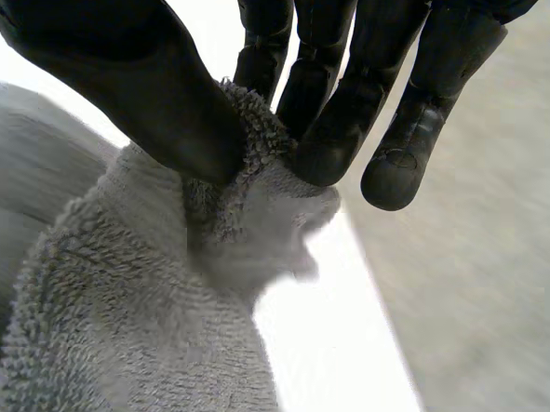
Between the point at column 378, row 385 and the point at column 447, row 226, the more distant from the lens is the point at column 447, row 226.
Of the point at column 467, row 363 and the point at column 458, row 176, the camera is farther from the point at column 458, row 176.
The point at column 378, row 385 lies at a distance from the point at column 467, row 363 of about 15.7 cm.
